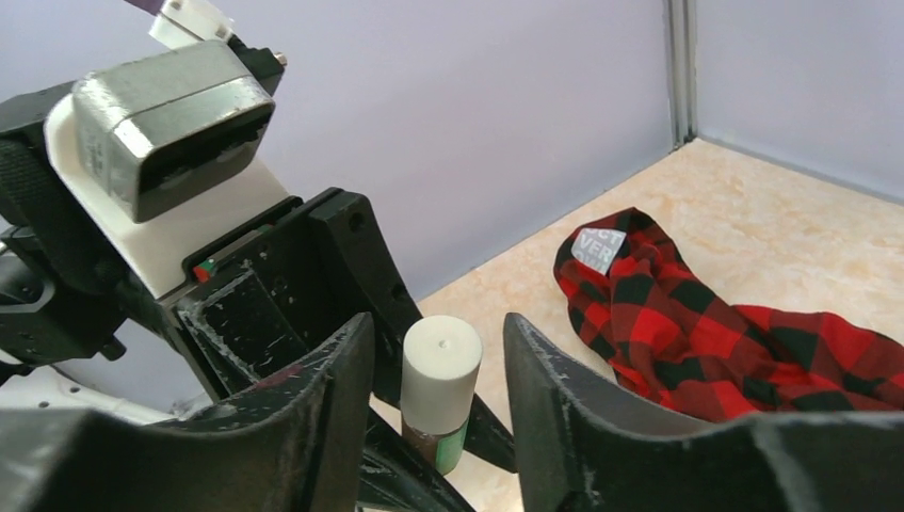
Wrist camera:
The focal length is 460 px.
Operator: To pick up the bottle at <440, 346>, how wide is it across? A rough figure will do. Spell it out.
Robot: Two centimetres.
